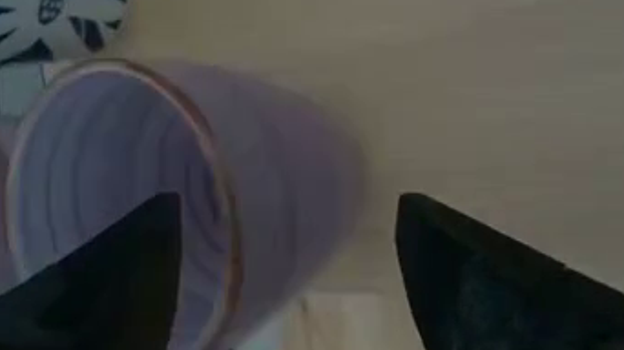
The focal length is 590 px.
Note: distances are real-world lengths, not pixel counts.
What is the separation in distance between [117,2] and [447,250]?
224mm

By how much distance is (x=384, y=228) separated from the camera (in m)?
0.220

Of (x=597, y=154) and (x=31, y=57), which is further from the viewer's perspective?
(x=31, y=57)

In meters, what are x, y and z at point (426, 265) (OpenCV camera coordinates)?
(0.018, 0.014, 0.098)

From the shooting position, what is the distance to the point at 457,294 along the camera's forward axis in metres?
0.089

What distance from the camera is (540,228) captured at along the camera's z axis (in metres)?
0.195

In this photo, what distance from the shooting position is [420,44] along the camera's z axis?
0.670 ft

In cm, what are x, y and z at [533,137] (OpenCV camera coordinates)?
(6.8, -1.2, 19.2)

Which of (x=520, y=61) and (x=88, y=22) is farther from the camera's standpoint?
(x=88, y=22)

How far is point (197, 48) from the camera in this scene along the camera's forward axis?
250mm

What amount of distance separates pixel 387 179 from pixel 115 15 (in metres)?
0.149

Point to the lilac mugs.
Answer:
[188, 206]

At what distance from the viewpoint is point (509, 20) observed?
19.0 cm

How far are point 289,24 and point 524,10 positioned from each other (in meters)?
0.085

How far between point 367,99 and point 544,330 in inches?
6.02

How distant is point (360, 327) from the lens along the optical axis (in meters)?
0.394

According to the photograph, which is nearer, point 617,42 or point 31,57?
point 617,42

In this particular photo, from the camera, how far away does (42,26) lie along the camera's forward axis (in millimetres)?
225
